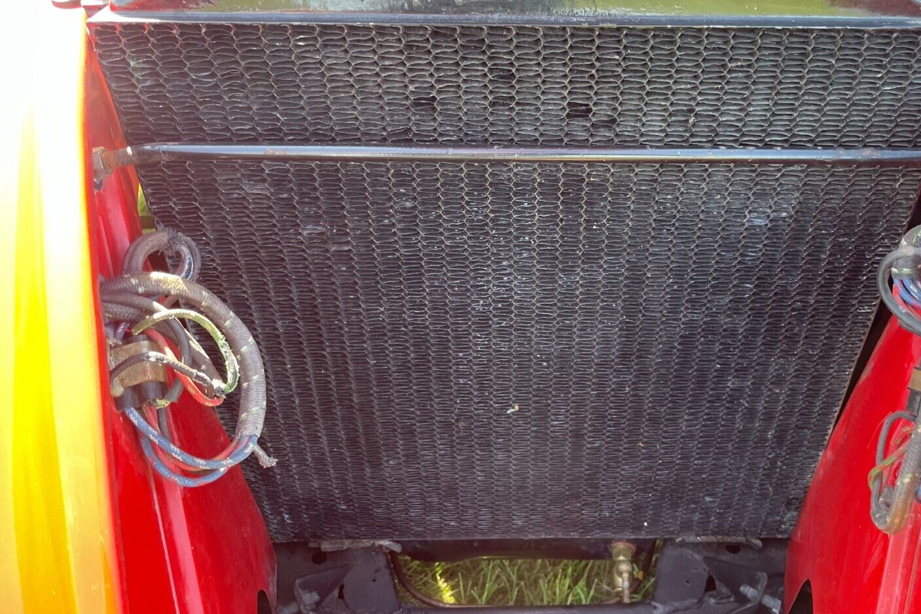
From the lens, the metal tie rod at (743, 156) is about 88 cm away.
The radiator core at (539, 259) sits 95 cm from the camera.
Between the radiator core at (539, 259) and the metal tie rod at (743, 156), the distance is 16 cm.
